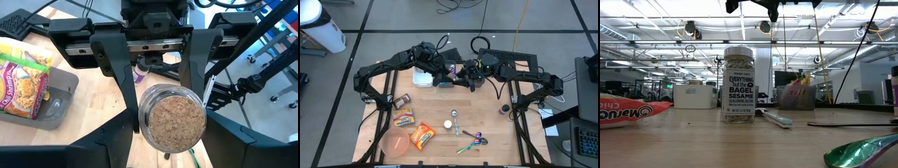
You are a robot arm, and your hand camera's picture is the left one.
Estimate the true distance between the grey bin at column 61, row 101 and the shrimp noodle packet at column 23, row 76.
12.5 centimetres
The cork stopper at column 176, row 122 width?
3.2 centimetres
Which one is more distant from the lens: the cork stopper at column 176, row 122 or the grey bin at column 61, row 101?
the grey bin
